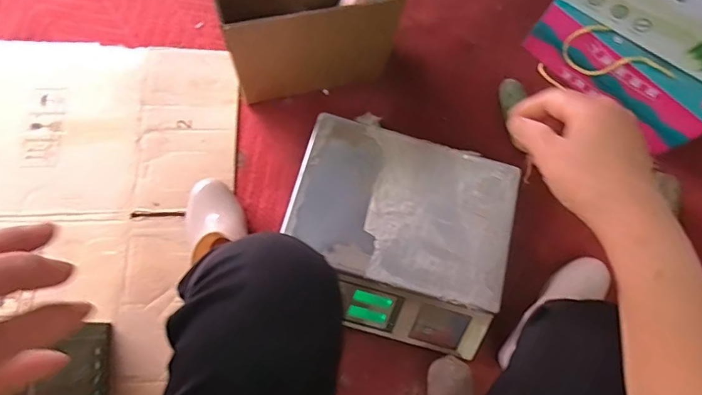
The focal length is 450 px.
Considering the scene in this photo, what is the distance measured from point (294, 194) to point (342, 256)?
0.381ft

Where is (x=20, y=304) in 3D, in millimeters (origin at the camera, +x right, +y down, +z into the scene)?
(-484, 155, 708)

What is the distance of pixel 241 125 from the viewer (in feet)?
2.636

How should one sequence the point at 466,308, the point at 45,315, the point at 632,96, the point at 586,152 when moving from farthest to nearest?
1. the point at 632,96
2. the point at 466,308
3. the point at 586,152
4. the point at 45,315

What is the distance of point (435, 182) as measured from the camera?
693 millimetres

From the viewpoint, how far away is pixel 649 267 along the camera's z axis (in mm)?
242

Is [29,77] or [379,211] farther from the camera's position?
[29,77]

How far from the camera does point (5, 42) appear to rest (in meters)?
0.829

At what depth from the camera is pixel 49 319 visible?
0.212 meters

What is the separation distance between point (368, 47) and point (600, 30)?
1.333 ft

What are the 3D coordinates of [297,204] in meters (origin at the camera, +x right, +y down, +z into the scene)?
(-0.077, 0.008, 0.675)

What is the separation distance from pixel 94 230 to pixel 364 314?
0.449 meters

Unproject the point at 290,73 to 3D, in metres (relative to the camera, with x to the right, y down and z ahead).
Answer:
(-0.097, -0.205, 0.736)

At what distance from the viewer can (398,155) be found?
701 mm

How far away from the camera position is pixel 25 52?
2.680 ft

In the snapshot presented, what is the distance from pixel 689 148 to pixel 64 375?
1110 millimetres

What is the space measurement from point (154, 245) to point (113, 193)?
0.116 meters

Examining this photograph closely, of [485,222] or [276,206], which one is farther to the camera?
[276,206]

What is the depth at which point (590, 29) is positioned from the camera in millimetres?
749

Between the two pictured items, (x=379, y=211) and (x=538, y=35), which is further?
(x=538, y=35)

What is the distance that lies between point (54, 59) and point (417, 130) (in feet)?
2.175

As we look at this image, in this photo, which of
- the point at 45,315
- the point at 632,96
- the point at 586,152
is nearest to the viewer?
the point at 45,315

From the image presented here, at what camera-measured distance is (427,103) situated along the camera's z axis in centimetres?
84.0
